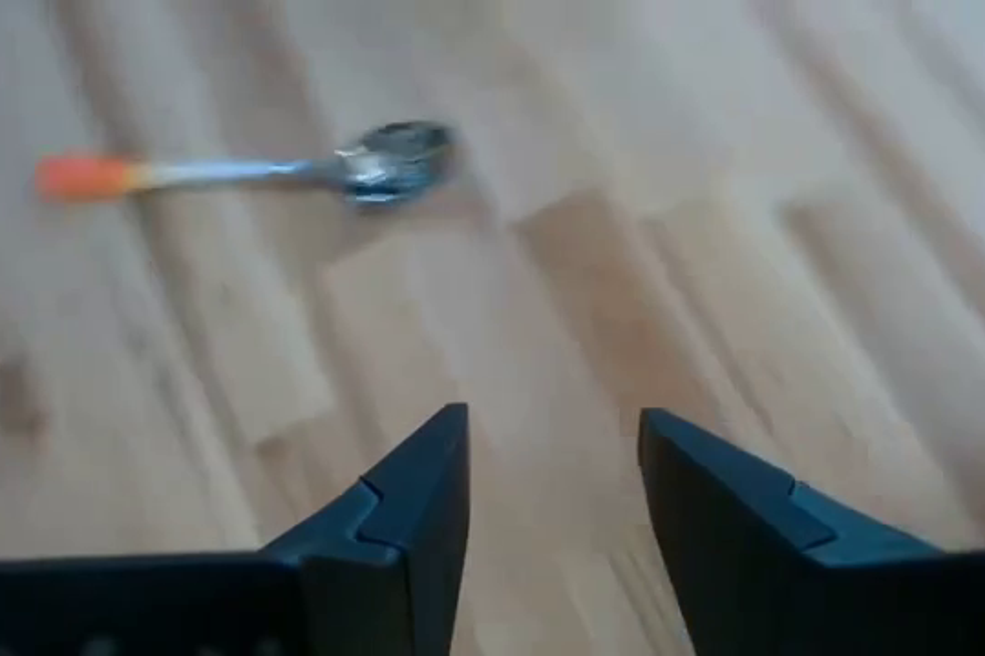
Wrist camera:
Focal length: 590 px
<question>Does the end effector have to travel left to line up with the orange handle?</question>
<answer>Yes</answer>
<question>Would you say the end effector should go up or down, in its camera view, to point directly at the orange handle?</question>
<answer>Up</answer>
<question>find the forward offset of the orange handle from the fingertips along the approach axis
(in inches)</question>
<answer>Approx. 5.7 inches</answer>
